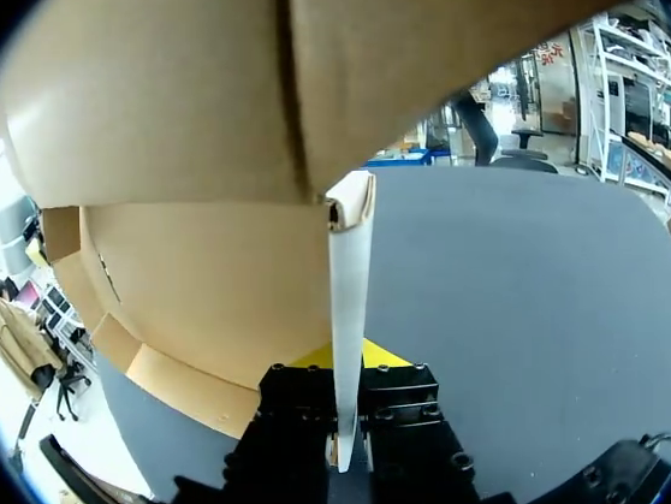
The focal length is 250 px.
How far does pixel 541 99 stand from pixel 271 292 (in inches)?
205.87

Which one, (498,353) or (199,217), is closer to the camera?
(199,217)

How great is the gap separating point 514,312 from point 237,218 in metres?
0.218

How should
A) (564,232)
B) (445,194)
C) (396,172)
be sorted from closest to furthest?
1. (564,232)
2. (445,194)
3. (396,172)

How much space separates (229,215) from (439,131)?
2771 millimetres

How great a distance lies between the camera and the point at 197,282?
111mm

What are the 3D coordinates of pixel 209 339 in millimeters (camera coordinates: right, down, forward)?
(-78, 53, 136)

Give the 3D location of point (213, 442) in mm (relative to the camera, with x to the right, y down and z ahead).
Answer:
(-104, 155, 147)

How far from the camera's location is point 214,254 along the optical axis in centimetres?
9.9

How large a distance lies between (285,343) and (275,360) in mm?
20

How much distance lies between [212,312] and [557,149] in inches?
165.83

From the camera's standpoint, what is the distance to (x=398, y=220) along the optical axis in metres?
0.349

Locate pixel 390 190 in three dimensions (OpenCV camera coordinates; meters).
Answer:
(0.099, -0.112, 0.445)

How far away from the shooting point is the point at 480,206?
1.065ft

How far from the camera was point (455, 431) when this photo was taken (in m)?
0.119

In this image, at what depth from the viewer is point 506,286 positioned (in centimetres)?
19.8

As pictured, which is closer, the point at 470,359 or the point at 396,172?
the point at 470,359

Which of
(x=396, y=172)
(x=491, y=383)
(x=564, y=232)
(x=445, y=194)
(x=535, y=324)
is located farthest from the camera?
(x=396, y=172)

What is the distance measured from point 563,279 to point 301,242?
0.256 meters

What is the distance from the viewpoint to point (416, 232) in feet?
1.026

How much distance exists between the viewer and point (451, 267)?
24.3 cm

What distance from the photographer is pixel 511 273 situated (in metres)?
0.208

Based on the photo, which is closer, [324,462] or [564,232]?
[324,462]
